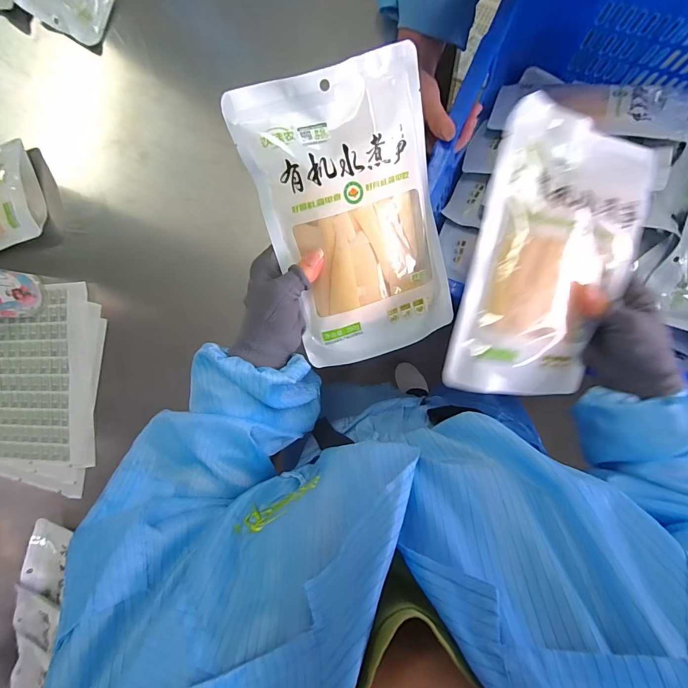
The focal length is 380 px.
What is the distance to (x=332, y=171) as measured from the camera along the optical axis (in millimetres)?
318

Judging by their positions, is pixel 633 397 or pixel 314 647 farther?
pixel 633 397

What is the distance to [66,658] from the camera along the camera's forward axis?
230mm

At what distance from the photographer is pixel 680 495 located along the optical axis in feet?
1.079

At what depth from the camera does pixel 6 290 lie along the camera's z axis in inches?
22.01

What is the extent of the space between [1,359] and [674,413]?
0.915 metres

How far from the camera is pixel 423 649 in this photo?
187 mm

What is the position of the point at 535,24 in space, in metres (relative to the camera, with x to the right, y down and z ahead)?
(0.264, -0.441, 0.532)

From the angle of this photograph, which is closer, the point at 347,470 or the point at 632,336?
the point at 347,470

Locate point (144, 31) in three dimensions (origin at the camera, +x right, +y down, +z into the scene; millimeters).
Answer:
(-475, -742, 913)

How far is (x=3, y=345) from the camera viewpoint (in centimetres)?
64.6

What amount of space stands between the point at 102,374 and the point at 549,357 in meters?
0.641

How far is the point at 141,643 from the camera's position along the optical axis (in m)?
0.216

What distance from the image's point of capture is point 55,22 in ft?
1.991

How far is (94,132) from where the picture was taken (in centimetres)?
62.7

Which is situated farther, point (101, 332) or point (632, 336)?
point (101, 332)

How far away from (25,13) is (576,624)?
99.7 centimetres

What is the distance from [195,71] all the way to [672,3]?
1.071 metres

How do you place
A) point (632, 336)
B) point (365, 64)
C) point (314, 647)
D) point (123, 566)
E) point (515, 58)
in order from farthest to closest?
1. point (515, 58)
2. point (632, 336)
3. point (365, 64)
4. point (123, 566)
5. point (314, 647)

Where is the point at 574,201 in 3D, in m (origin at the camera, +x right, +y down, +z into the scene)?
(0.199, -0.123, 0.332)

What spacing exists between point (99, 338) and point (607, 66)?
2.893 ft

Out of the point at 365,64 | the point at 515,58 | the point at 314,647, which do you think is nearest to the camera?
the point at 314,647

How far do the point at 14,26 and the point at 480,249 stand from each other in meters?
0.838
